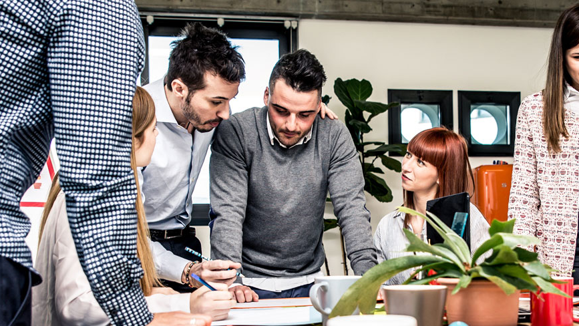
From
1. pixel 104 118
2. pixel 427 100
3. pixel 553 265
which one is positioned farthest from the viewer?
pixel 427 100

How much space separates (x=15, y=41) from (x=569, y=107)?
6.08ft

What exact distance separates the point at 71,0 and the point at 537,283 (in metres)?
0.84

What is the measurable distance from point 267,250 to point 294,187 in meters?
0.24

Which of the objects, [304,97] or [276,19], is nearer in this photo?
[304,97]

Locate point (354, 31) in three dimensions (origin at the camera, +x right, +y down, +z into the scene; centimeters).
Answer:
(47, -93, 548)

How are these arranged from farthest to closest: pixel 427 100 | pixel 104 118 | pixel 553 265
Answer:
pixel 427 100 → pixel 553 265 → pixel 104 118

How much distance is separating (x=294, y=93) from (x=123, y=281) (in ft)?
4.78

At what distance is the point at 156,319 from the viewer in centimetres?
132

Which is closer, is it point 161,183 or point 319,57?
point 161,183

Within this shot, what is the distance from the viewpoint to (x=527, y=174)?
8.56 ft

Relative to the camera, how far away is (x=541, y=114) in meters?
2.55

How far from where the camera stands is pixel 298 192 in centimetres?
275

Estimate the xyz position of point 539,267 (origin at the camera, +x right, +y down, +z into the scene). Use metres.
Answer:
(0.34, 0.14, 1.02)

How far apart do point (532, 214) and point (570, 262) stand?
22cm

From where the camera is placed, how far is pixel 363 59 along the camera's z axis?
5.48 metres

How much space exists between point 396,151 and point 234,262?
3024 millimetres

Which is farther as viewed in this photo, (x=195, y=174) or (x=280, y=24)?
(x=280, y=24)

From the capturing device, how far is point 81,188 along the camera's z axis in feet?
4.06

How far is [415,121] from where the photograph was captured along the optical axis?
17.8 feet

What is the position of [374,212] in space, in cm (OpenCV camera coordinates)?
(61, 35, 542)

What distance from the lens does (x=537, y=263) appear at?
1.04 m

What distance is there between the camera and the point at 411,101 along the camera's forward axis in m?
5.43
